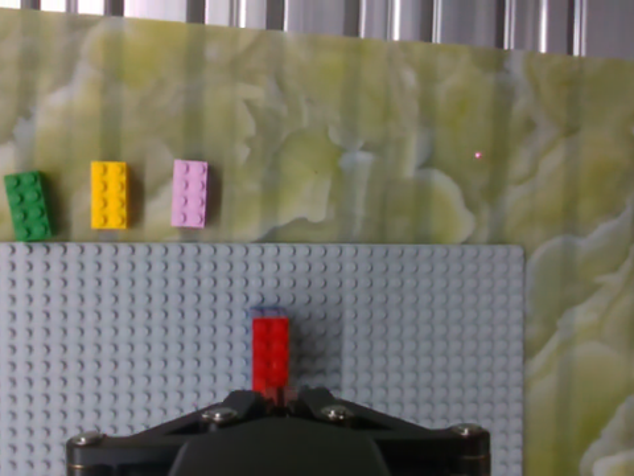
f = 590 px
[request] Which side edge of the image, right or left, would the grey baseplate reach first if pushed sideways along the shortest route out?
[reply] Left.
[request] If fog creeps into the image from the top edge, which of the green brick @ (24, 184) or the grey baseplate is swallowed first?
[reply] The green brick.
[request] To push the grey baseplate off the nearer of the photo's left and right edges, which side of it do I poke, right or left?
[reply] Right.
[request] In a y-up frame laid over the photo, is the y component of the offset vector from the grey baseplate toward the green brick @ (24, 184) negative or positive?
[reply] Positive.
